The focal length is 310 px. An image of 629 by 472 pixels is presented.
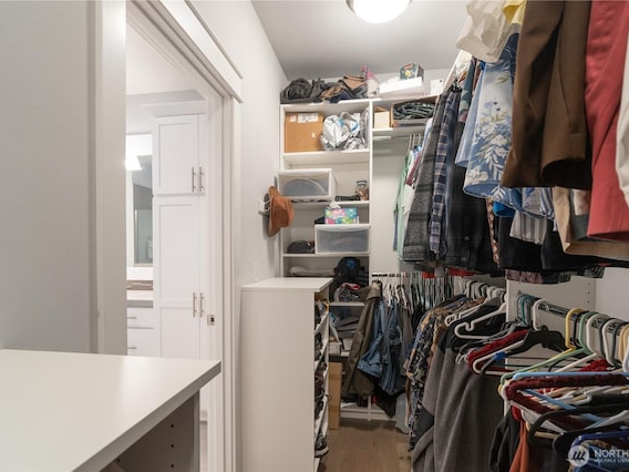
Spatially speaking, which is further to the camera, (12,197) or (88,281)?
(88,281)

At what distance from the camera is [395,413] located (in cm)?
234

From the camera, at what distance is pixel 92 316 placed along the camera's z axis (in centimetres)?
77

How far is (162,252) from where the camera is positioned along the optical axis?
84.3 inches

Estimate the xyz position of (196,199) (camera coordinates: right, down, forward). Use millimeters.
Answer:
(-812, -248, 2124)

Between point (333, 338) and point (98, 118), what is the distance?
2.19 metres

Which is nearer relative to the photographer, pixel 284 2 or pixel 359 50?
pixel 284 2

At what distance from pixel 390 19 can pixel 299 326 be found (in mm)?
1848

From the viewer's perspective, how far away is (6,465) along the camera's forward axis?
262mm

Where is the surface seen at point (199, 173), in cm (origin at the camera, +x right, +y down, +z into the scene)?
(-75, -41, 202)

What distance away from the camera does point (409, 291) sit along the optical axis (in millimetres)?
2514

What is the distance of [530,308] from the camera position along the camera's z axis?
1025 millimetres

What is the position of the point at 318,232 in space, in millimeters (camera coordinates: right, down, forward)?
(32, -30, 2416)

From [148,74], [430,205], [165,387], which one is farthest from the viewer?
[148,74]

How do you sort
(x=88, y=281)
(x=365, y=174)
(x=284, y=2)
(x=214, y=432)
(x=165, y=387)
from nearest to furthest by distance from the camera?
(x=165, y=387)
(x=88, y=281)
(x=214, y=432)
(x=284, y=2)
(x=365, y=174)

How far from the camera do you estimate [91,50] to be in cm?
77

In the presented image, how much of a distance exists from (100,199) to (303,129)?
6.51 feet

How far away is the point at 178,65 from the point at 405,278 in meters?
2.15

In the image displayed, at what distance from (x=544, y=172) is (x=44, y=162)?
0.95m

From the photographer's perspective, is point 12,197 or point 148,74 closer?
point 12,197

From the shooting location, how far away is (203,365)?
0.49m

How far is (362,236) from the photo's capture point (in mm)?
2409

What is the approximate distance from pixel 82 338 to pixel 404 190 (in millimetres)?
2111
